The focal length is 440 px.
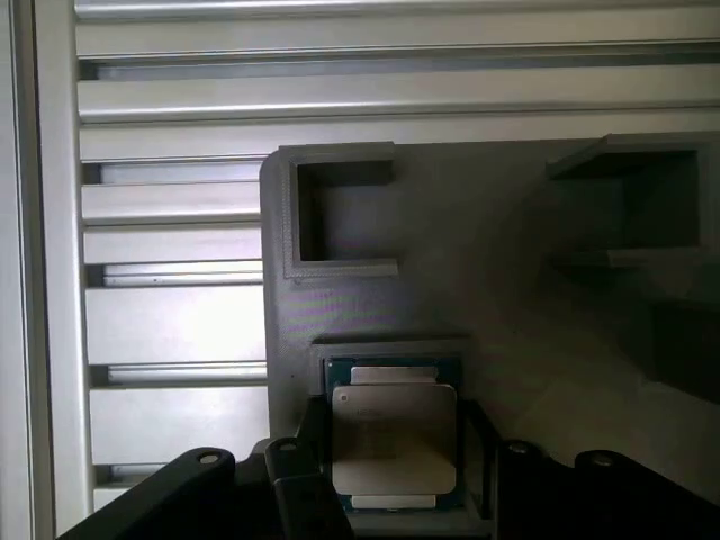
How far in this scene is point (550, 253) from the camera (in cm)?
16.2

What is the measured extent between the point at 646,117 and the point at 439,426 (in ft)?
0.461

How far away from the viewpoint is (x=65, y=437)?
173mm

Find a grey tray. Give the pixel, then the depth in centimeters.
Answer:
[506, 338], 16.3 centimeters

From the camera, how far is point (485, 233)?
0.163 meters

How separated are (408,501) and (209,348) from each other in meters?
0.091

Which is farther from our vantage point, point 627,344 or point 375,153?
point 627,344

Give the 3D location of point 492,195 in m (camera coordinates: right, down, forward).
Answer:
(0.049, -0.029, 0.162)

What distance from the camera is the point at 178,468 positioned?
0.094 metres

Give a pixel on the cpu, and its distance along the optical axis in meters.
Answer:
(394, 433), 0.141 meters

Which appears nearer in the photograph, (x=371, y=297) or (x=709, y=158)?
(x=709, y=158)

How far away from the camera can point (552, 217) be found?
0.531 feet

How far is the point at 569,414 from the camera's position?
0.536 ft

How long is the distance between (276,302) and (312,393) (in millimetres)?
35

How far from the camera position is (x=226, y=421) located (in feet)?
0.561

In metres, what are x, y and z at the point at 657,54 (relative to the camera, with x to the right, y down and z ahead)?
(0.115, -0.085, 0.168)

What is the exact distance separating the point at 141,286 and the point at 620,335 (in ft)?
0.601

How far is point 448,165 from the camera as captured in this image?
0.163 m
